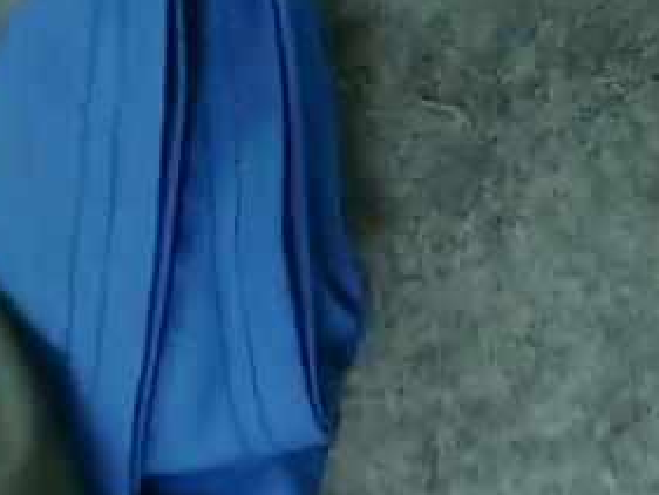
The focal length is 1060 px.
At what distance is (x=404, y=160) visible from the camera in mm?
232

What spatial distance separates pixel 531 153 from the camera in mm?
229

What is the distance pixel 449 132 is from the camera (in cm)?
23.1

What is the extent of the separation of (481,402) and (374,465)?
0.090ft

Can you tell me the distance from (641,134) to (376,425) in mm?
81

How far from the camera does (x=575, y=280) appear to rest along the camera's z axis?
23.0 cm

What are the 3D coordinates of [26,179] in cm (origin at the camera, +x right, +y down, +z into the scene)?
(-5.3, -1.2, 18.5)

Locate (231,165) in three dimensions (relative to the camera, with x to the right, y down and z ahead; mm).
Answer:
(-17, -14, 183)

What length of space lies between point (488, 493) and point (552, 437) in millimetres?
18

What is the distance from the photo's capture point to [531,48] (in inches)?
9.00

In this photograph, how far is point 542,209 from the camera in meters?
0.230

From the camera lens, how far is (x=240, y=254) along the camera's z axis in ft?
0.599

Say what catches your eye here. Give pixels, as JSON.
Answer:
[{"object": "folded blue shirt", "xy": [162, 179]}]

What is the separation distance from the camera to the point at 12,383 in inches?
7.17
